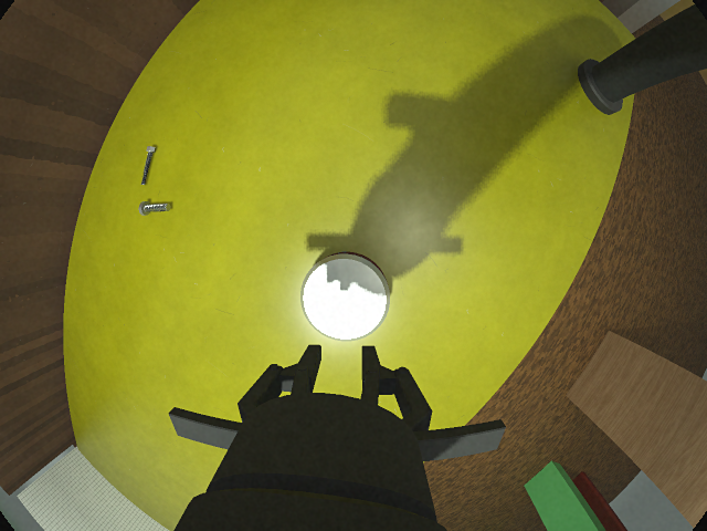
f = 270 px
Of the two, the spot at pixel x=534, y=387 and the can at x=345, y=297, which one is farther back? The spot at pixel x=534, y=387
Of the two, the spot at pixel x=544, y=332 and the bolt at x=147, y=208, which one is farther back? The spot at pixel x=544, y=332
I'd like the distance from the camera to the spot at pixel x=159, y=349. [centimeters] 30.8 centimeters
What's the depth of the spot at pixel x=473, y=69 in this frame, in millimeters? 237 millimeters
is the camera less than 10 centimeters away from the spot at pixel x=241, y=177 No
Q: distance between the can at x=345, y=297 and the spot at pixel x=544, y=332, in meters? 1.251 meters
